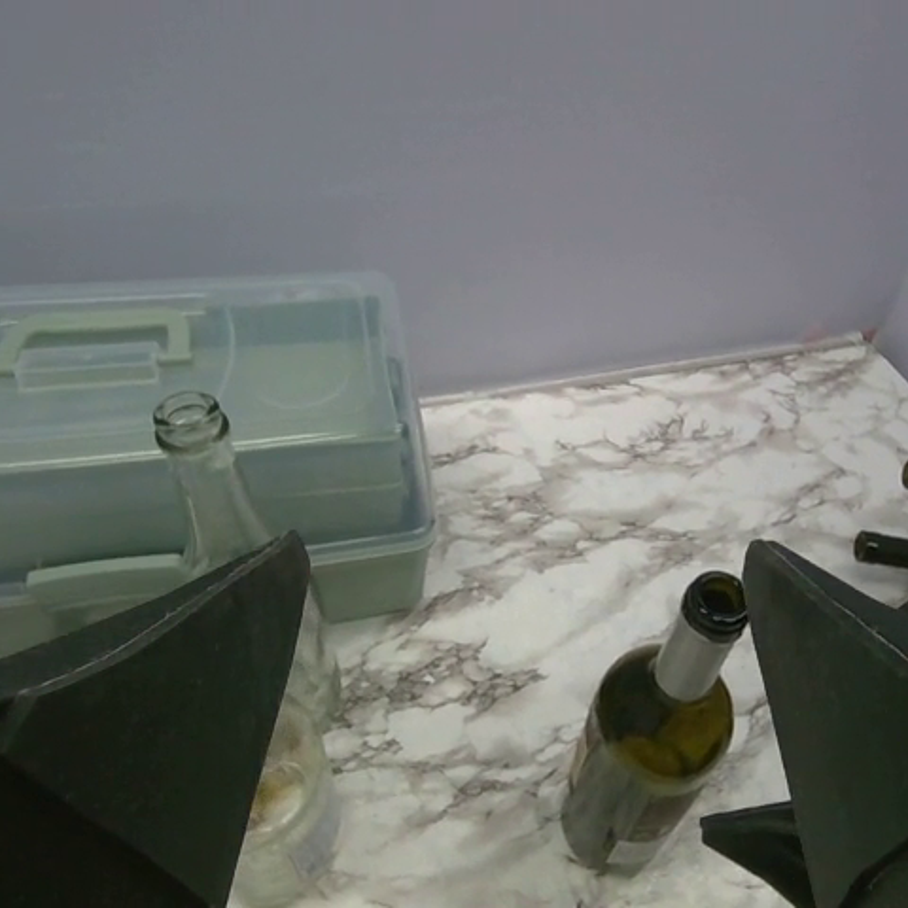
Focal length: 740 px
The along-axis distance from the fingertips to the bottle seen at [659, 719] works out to 53 millimetres.
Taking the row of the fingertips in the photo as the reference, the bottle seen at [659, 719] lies below it.
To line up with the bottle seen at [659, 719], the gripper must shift right.
